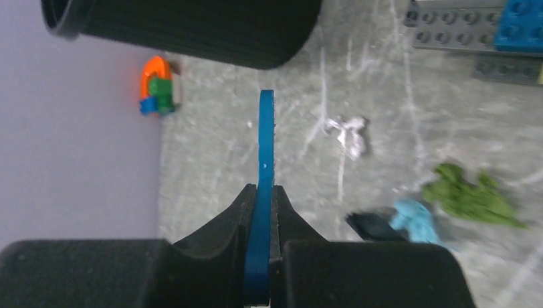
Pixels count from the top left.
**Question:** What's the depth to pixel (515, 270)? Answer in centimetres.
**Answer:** 24.4 centimetres.

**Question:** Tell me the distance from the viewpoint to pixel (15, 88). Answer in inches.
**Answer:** It's roughly 21.7 inches from the lens.

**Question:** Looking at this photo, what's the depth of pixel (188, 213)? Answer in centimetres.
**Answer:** Around 62.3 centimetres.

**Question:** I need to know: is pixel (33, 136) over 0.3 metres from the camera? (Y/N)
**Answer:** Y

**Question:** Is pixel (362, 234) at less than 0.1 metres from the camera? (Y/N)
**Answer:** N

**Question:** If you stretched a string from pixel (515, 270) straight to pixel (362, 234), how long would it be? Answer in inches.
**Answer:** 5.3 inches or so.

